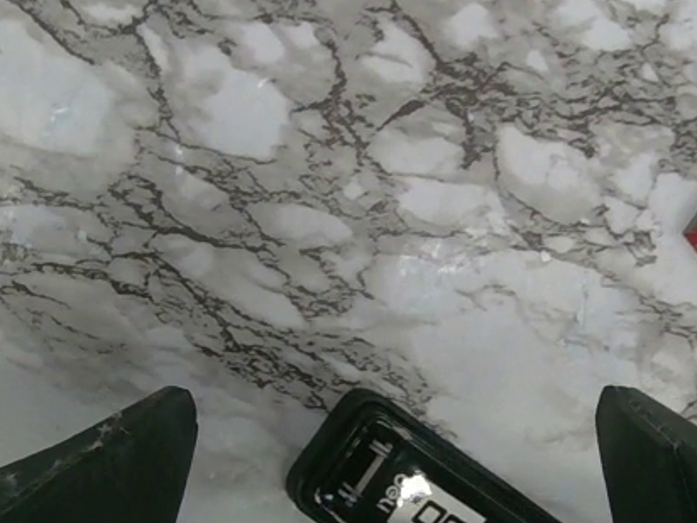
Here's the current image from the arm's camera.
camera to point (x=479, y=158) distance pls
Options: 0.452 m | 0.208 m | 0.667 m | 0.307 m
0.208 m

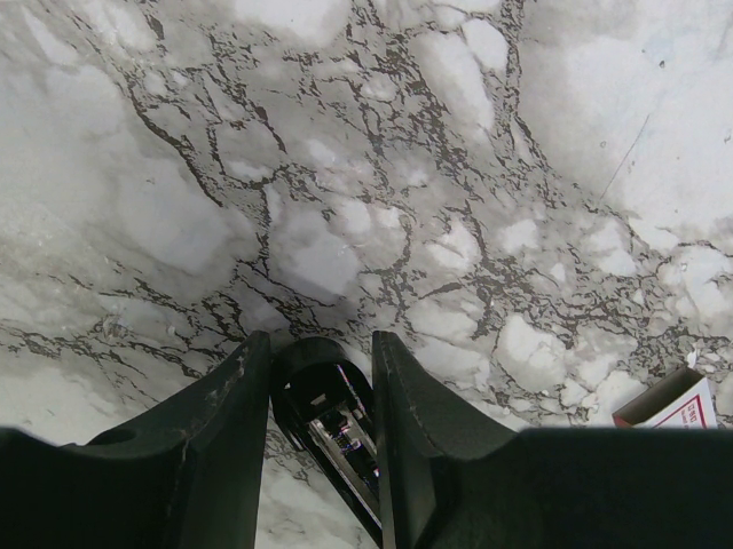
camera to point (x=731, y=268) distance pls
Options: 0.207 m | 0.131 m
0.207 m

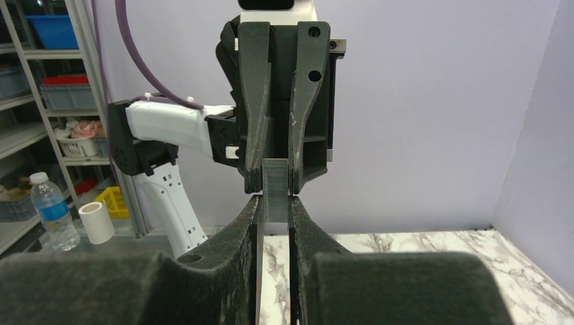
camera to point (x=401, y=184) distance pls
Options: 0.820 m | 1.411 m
0.820 m

